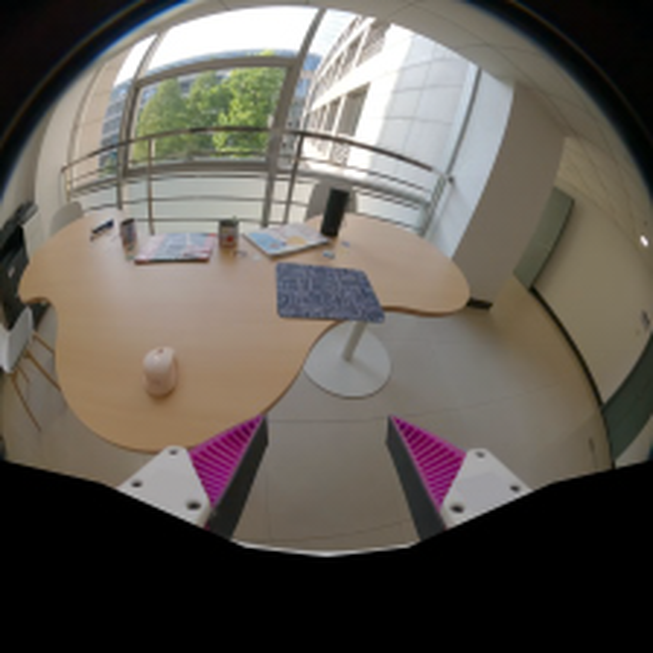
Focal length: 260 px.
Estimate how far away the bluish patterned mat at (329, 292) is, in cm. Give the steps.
Actual size ~ 30.3 cm
Edges: (276, 290), (375, 295)
Size in pixels = sqrt((375 - 276)**2 + (295 - 290)**2) = 99 px
Distance = focal length * actual size / size in pixels = 260 * 30.3 / 99 = 79.6 cm
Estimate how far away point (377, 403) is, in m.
1.402
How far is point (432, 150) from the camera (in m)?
2.009
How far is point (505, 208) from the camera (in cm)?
167.1
